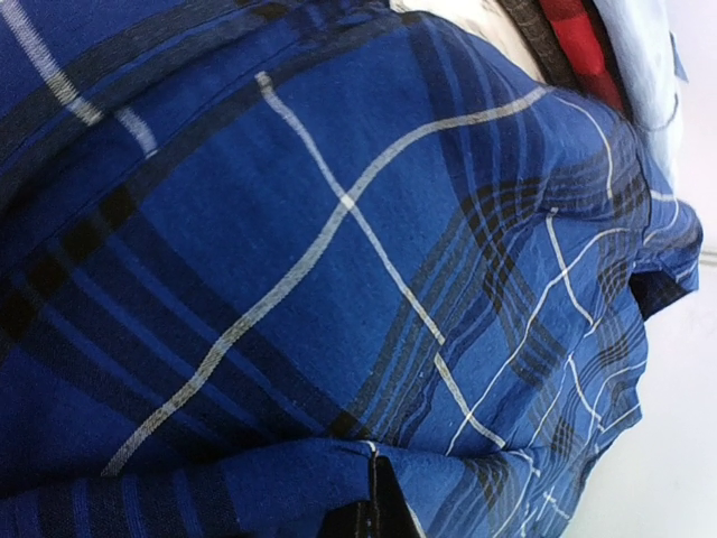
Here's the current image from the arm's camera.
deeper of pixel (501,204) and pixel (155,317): pixel (501,204)
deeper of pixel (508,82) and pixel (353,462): pixel (508,82)
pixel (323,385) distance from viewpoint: 9.8 cm
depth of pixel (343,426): 10.1 cm
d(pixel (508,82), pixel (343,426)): 12.3 cm
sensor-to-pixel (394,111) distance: 10.3 cm
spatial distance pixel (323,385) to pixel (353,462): 2.2 cm
